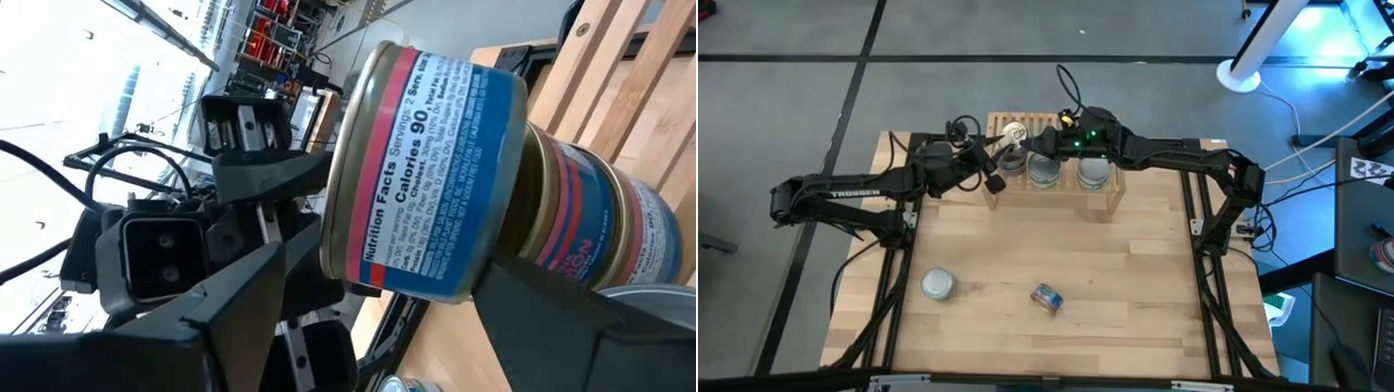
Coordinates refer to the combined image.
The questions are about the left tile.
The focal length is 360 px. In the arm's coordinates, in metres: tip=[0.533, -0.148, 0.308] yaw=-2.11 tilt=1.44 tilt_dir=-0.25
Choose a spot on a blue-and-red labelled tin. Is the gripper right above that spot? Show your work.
Blue-and-red labelled tin: pixel (437, 173)
Where the gripper would land: (377, 256)
Gap right in the image ≈ 0.033 m
Gap up in the image ≈ 0.001 m
Image right, in the arm's axes = (cos(yaw), sin(yaw)) = (cos(-2.11), sin(-2.11)) = (-0.513, -0.858)
Image up, in the arm's axes = (-sin(yaw), cos(yaw)) = (0.858, -0.513)
Move = gap right × image right + gap up × image up = 0.033 × (-0.513, -0.858) + 0.001 × (0.858, -0.513) = (-0.016, -0.029) m
New position = tip + move = (0.533, -0.148) + (-0.016, -0.029) = (0.517, -0.177) m
Distance to move = √((-0.016)² + (-0.029)²) = 0.033 m
Lined up (within 0.02 m)? 0.033 ≥ 0.02, so no
